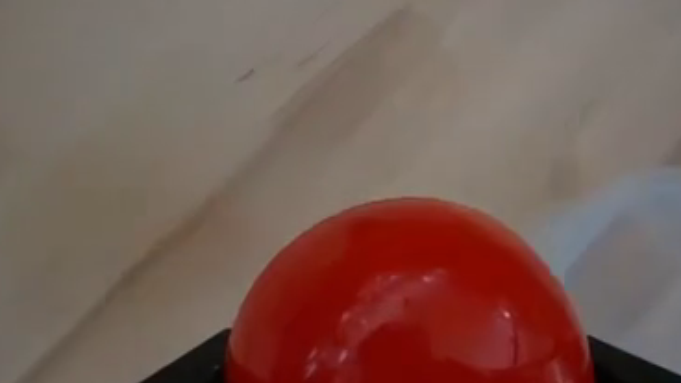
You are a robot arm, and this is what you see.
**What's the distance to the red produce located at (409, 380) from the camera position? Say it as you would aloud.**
Seventy-two millimetres.

